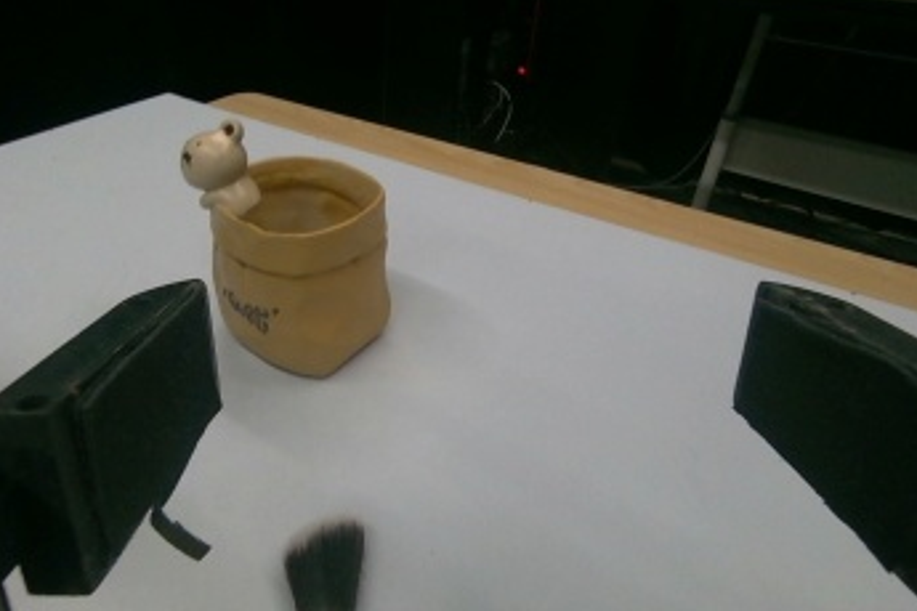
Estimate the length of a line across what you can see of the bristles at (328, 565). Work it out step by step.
Actual size ~ 2.5 cm
Endpoints: (285, 565), (362, 565)
Size in pixels = 362 - 285 = 77 px
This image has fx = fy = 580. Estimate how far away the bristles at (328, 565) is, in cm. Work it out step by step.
Depth = focal length * actual size / size in pixels = 580 * 2.5 / 77 = 18.8 cm
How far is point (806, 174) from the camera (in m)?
1.397
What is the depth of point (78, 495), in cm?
6.1
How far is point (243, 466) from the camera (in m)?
0.227
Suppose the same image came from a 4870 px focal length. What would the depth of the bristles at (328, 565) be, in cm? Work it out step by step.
Depth = focal length * actual size / size in pixels = 4870 * 2.5 / 77 = 158.1 cm
